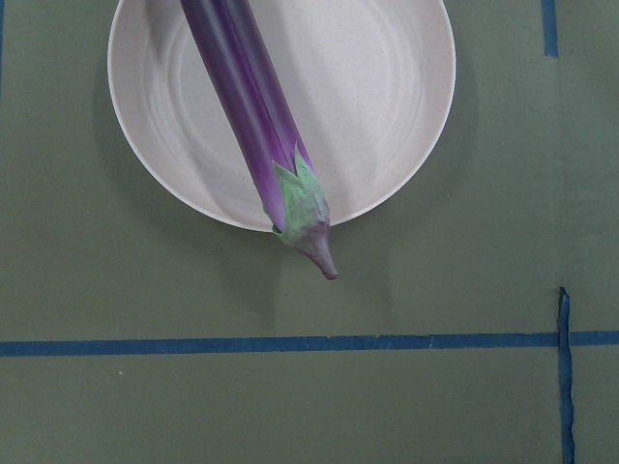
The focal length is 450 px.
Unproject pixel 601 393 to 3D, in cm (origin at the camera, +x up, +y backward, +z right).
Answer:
(-11.3, -31.6, 20.6)

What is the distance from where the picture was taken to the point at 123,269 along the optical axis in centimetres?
31.3

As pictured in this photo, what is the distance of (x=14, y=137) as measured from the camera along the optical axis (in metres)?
0.316

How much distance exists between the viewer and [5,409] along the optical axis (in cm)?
30.6

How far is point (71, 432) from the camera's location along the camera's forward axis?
0.306 meters

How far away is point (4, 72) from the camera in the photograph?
0.319m

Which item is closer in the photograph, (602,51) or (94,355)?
(94,355)

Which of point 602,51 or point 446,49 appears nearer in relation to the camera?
point 446,49

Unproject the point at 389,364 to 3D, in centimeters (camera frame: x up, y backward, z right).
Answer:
(-9.1, -31.4, 5.5)

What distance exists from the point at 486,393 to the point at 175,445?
0.716 ft

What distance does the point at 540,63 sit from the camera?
33.0cm

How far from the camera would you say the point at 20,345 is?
307mm

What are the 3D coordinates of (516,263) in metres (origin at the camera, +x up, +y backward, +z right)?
(-0.021, -0.321, 0.148)

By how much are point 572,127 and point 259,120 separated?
0.755ft

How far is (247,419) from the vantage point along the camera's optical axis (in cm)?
31.0

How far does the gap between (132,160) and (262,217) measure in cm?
10.4

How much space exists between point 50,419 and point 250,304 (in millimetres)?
156

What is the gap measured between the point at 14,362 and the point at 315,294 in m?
0.212

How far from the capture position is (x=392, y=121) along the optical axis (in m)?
0.319

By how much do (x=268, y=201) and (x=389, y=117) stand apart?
0.387 feet
